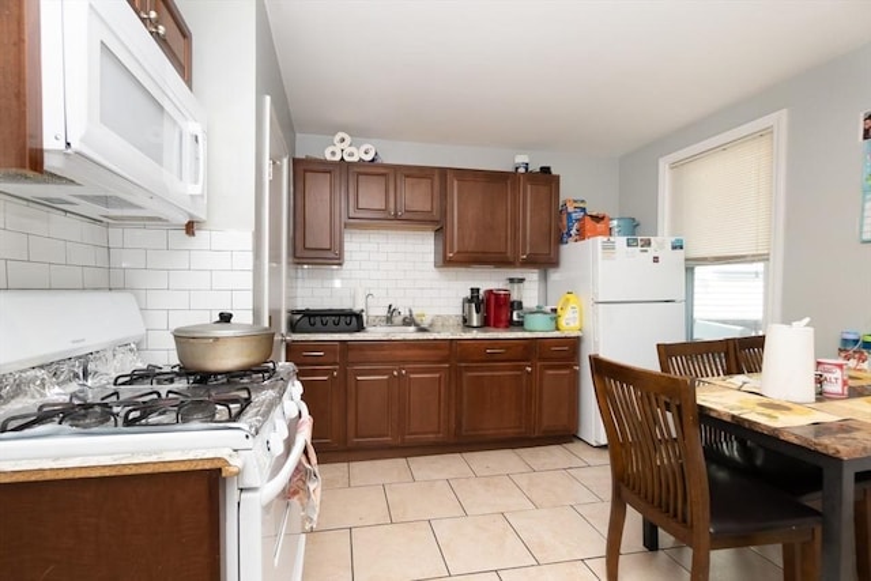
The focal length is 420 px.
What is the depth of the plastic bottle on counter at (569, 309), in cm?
318.4
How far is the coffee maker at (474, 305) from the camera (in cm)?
344.3
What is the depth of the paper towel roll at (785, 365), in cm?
147.4
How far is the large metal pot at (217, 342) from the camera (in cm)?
134.0
